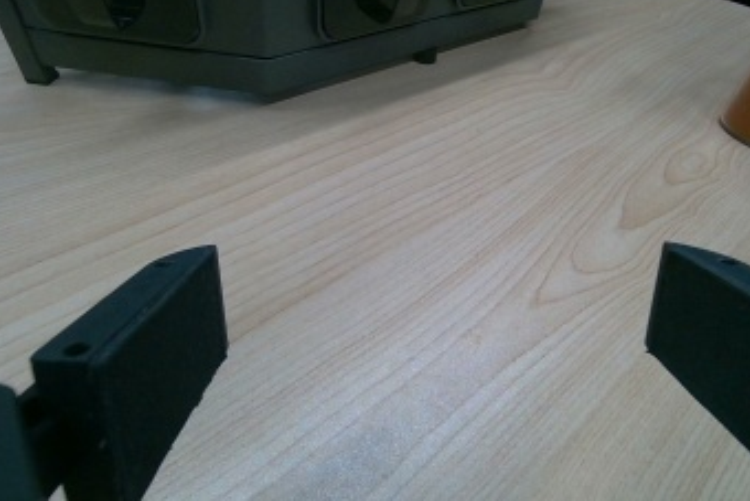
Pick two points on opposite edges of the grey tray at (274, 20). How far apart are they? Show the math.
True span: about 32.2 cm
Edges: (3, 35), (493, 35)
Span in the image = 493 - 3 = 490 px
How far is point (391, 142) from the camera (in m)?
0.259
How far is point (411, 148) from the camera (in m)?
0.256
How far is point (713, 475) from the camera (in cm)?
14.5
